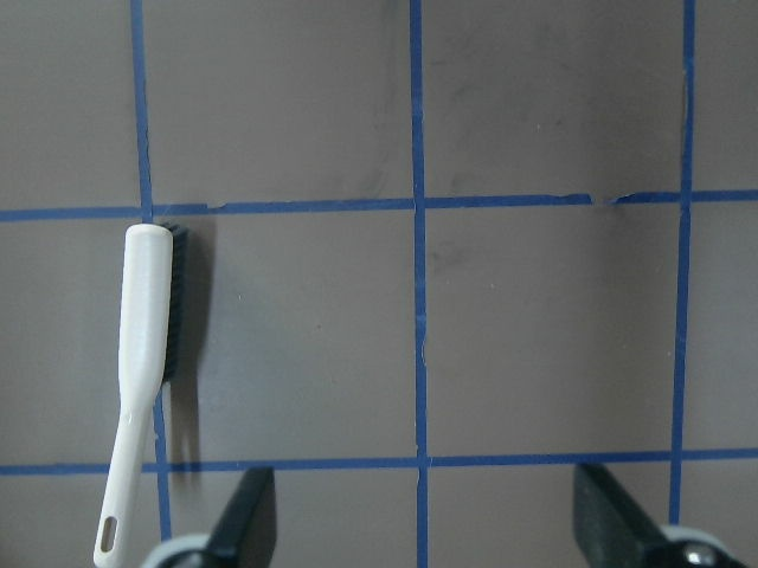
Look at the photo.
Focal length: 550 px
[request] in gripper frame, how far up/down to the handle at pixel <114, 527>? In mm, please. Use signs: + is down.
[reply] +167
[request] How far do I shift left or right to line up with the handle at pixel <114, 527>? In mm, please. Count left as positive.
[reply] +231
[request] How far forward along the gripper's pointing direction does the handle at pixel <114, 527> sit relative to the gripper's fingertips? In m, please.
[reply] 0.273
